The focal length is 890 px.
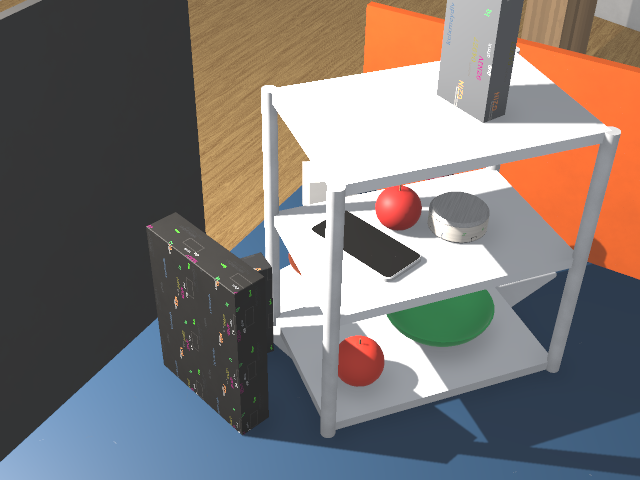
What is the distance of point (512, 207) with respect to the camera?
1.314m

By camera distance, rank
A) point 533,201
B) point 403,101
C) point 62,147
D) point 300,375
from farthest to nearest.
1. point 533,201
2. point 62,147
3. point 300,375
4. point 403,101

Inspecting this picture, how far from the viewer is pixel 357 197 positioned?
4.353 feet

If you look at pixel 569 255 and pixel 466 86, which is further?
pixel 569 255

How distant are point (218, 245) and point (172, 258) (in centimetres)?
6.5

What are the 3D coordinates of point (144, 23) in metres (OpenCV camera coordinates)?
(-0.326, -0.402, 1.646)

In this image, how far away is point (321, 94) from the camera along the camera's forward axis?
45.65 inches

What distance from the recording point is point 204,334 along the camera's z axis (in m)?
1.194

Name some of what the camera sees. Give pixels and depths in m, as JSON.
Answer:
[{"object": "phone", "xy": [372, 248], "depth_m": 1.217}, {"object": "box", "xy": [211, 320], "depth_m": 1.159}]

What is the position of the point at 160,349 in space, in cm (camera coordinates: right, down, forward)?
(-24.7, 17.0, 137.4)

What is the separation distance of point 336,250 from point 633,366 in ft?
1.953

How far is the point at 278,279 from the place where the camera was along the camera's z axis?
136.5 centimetres

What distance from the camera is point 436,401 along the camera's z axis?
4.265ft

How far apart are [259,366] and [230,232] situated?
1.831 m

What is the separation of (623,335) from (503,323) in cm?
19.4

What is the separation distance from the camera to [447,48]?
1.114 meters

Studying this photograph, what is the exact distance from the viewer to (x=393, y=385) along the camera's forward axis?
1.301 metres

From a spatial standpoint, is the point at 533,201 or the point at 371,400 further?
the point at 533,201
